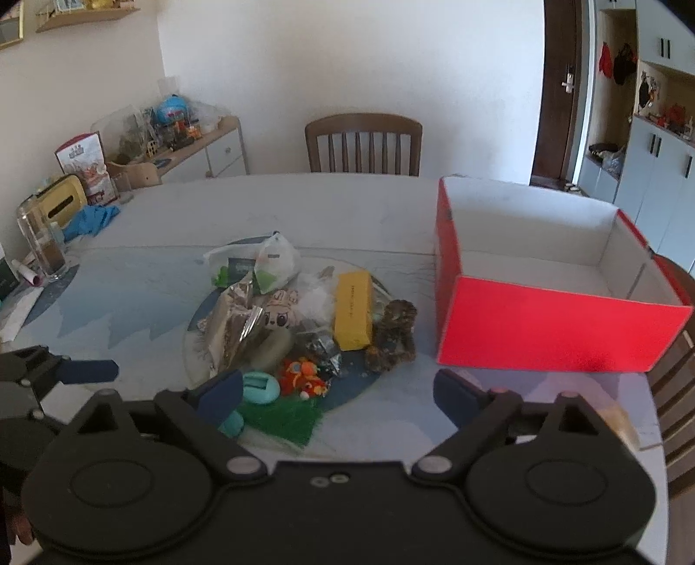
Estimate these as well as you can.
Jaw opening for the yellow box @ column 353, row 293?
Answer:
My estimate is 34 millimetres.
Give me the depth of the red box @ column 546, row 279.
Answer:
I'd estimate 381 millimetres.
